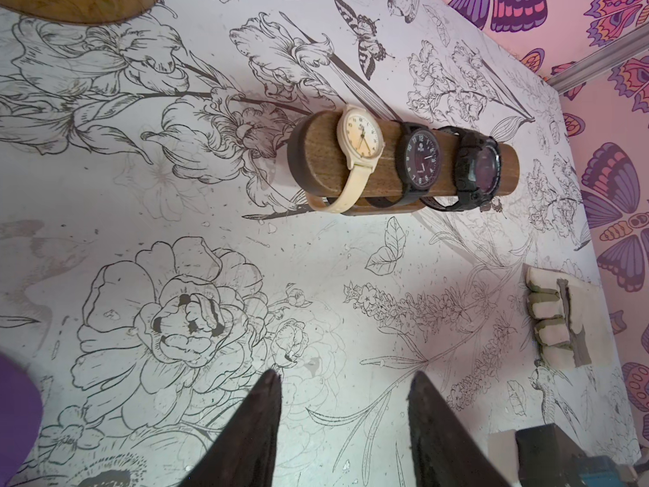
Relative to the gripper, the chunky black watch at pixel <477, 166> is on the right.
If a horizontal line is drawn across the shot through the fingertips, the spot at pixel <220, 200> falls above it.
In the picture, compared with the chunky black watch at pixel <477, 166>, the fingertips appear lower.
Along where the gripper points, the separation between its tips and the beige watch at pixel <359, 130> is 11.7 centimetres.
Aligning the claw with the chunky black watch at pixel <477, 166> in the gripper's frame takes 10.3 centimetres right and 2.1 centimetres up.
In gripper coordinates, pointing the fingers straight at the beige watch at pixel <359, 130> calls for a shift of 0.7 centimetres right and 5.5 centimetres up.
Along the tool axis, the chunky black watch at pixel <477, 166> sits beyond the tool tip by 16.1 centimetres.
